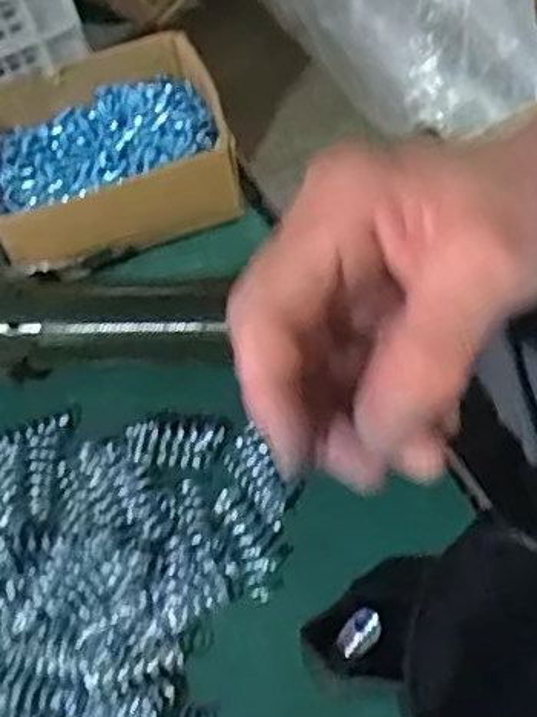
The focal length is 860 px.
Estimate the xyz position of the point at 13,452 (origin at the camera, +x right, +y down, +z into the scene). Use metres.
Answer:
(-0.115, 0.042, 0.402)

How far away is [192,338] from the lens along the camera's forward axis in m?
0.404

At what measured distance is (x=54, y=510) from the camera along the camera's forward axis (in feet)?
1.274

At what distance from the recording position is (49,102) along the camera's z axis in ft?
1.529

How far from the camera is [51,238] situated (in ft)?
1.392

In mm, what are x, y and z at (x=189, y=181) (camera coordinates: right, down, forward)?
(-38, -87, 425)

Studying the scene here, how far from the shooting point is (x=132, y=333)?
402 millimetres

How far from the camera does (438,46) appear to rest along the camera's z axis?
0.978 metres

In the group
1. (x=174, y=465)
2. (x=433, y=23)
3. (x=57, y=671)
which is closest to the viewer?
(x=57, y=671)

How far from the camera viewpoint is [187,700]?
0.349 metres

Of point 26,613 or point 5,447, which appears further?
point 5,447

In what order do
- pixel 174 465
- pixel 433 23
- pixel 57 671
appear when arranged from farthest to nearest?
pixel 433 23
pixel 174 465
pixel 57 671

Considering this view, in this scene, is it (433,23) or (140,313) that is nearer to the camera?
(140,313)

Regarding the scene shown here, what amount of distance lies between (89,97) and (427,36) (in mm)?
620

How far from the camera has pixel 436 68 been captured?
98.2 centimetres

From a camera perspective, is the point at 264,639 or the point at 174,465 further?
the point at 174,465

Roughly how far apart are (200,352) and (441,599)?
16.1 centimetres

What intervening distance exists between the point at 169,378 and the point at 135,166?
116 mm

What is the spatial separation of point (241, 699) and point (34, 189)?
0.268 m

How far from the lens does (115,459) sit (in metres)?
0.391

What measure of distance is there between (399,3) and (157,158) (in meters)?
0.674

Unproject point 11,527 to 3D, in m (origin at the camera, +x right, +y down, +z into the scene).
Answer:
(-0.111, 0.073, 0.384)

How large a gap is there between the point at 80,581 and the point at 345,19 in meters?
0.891
